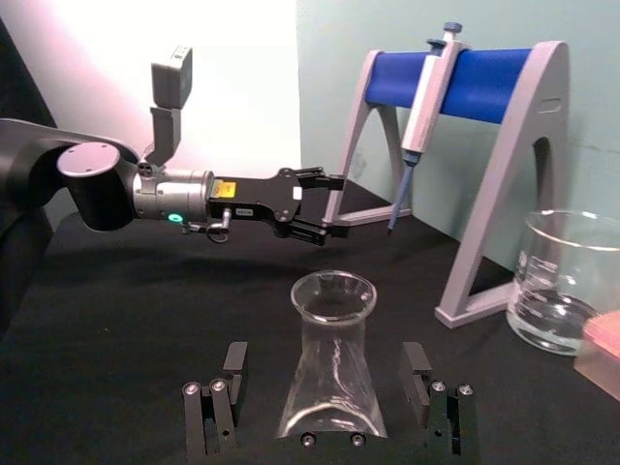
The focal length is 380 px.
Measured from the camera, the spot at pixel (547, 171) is 15 in away.
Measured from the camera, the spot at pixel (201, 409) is 5 in away.
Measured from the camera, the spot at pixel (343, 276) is 8 in away.
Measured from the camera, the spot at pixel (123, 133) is 38 in away.
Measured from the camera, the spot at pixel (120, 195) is 15 in away.
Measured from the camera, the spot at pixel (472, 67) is 15 in away.
